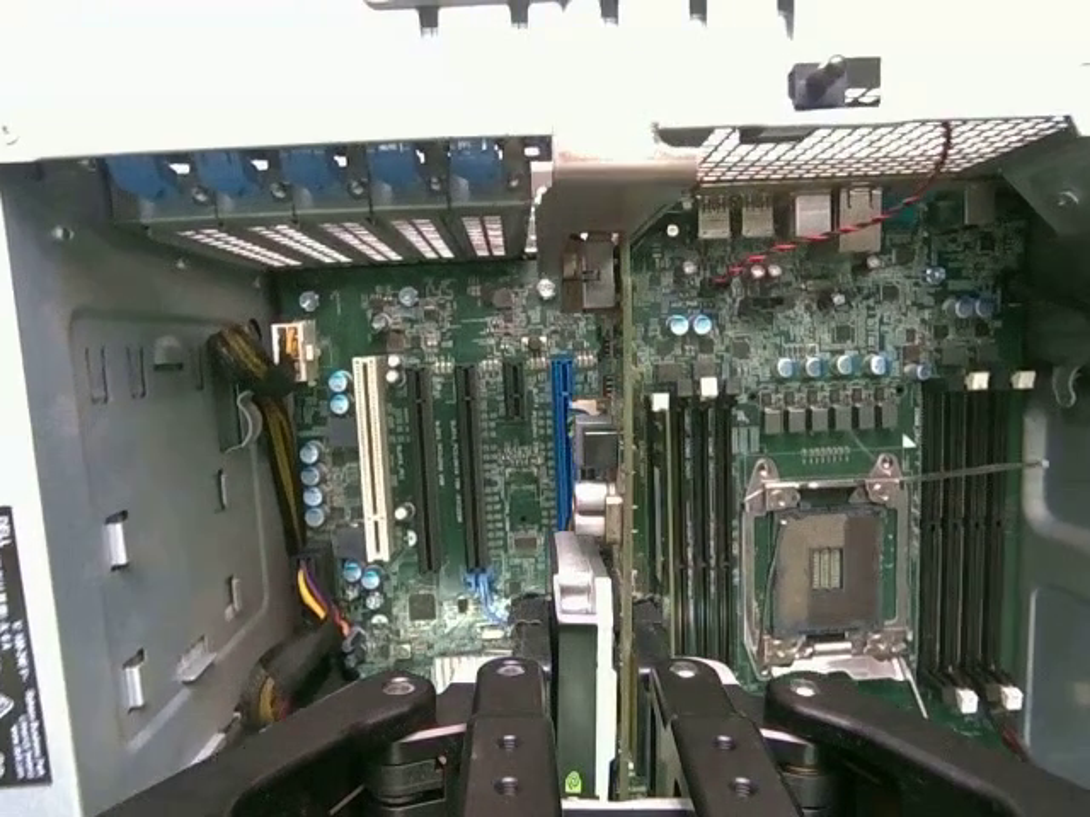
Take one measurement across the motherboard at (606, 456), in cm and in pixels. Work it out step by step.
Physical span ≈ 31.7 cm
Edges: (299, 459), (1018, 454)
Apparent span = √((1018 − 299)² + (459 − 454)²) = 719 px
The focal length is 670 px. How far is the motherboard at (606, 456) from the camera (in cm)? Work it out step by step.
Distance from the camera = focal length × physical span / apparent span = 670 × 31.7 / 719 = 29.5 cm
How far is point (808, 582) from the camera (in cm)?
30.0
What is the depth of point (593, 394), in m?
0.290
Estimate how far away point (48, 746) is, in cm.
14.9
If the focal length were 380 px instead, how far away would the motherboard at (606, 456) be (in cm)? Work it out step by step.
Distance from the camera = focal length × physical span / apparent span = 380 × 31.7 / 719 = 16.8 cm
